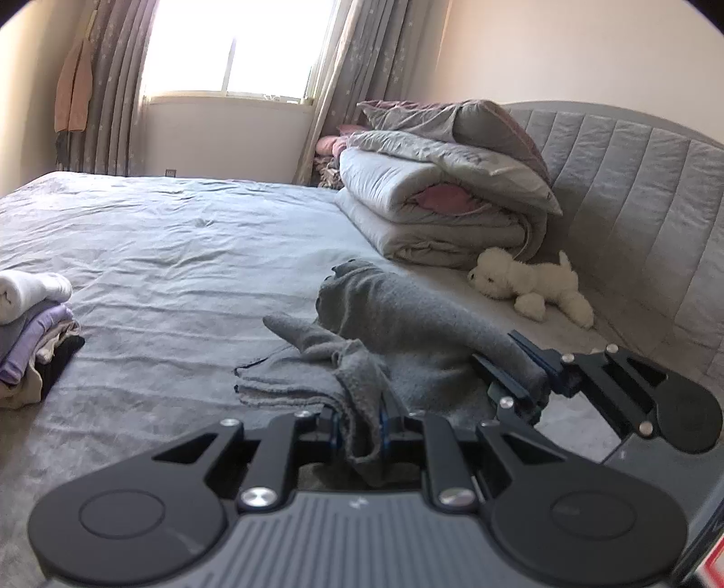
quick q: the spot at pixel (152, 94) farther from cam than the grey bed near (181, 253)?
yep
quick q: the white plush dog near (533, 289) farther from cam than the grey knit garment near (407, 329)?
yep
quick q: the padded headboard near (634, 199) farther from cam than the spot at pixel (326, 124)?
nope
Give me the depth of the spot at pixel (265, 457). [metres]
0.074 metres
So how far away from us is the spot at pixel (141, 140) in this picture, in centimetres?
175.1 centimetres
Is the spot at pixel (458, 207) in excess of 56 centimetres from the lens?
yep
